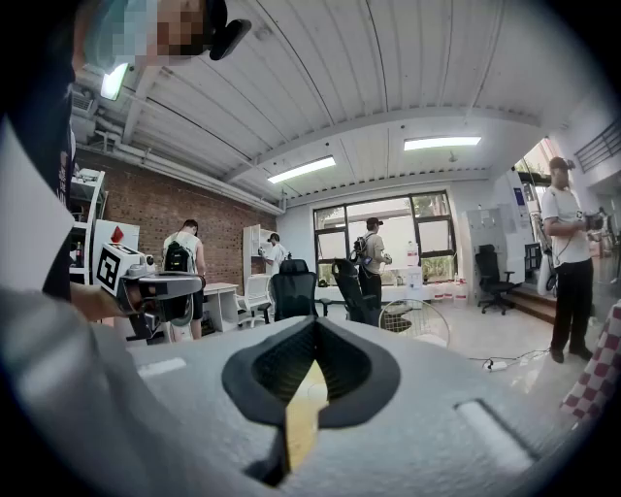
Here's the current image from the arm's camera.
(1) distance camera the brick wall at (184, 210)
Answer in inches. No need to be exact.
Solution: 87 inches
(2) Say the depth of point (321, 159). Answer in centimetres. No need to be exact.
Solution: 213 centimetres
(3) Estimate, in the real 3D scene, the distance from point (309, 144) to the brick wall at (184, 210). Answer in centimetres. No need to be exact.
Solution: 254 centimetres
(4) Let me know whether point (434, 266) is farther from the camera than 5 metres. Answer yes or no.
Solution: no
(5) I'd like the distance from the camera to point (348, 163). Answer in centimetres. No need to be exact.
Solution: 282 centimetres
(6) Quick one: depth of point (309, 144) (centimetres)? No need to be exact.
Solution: 201 centimetres
